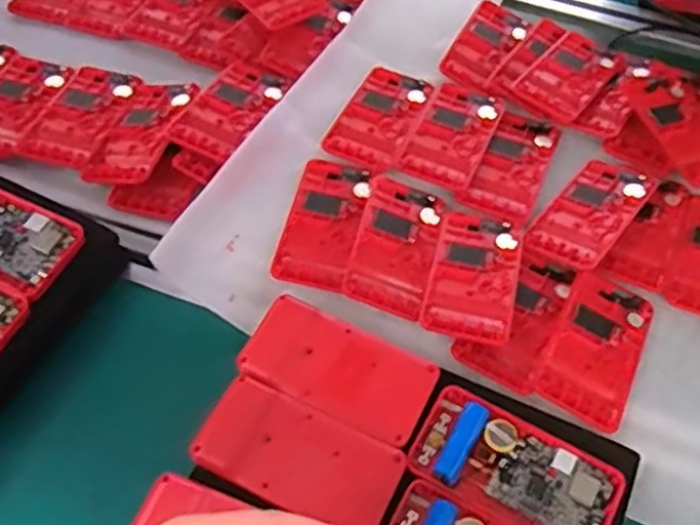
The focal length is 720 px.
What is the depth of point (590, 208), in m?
0.558
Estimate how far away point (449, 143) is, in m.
0.600
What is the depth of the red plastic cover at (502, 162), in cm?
59.8
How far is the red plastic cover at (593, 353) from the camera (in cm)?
49.6
